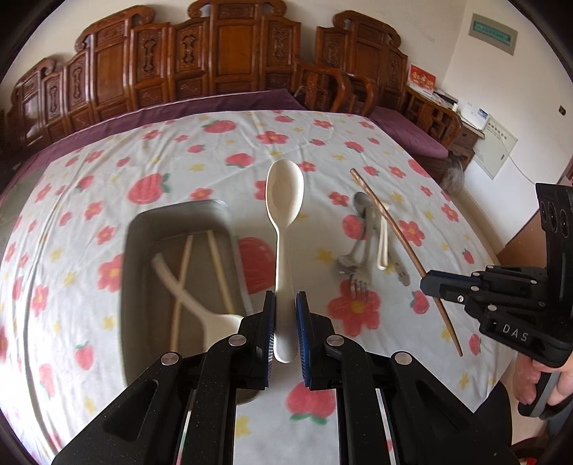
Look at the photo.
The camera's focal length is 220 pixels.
The 3D distance between the spot at 291,336 and the spot at 155,190 comes to 326 millimetres.
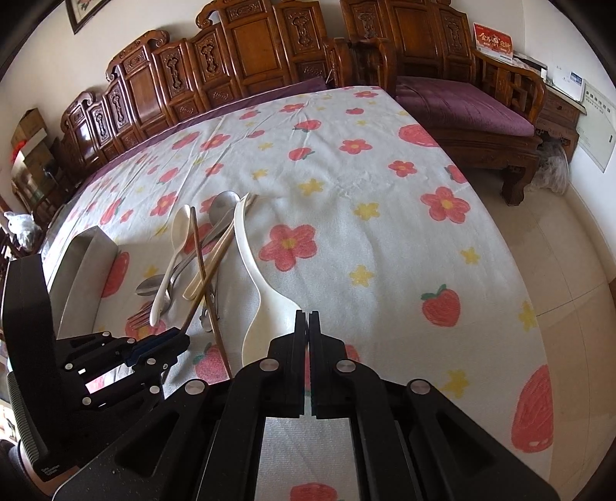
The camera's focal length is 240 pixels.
The 3D distance between the spot at 226,139 and the spot at 466,342 comes to 488 millimetres.
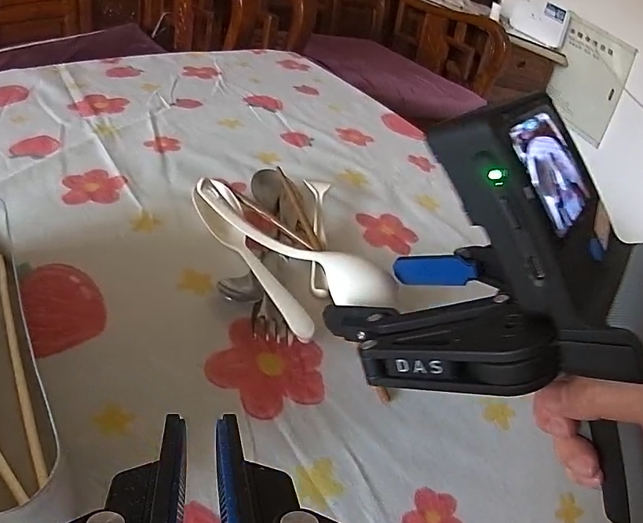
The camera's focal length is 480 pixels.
The 3D distance between the spot at 516,330 and the spot at 148,192 comes to 298 millimetres.
